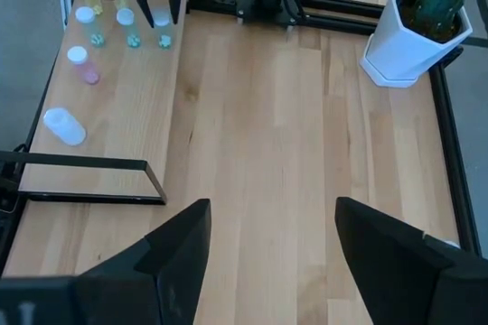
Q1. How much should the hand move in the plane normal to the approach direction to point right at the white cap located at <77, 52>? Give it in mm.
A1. It's 258 mm left and 55 mm up in the gripper's frame.

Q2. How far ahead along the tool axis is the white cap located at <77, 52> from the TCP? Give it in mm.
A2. 349 mm from the fingertips.

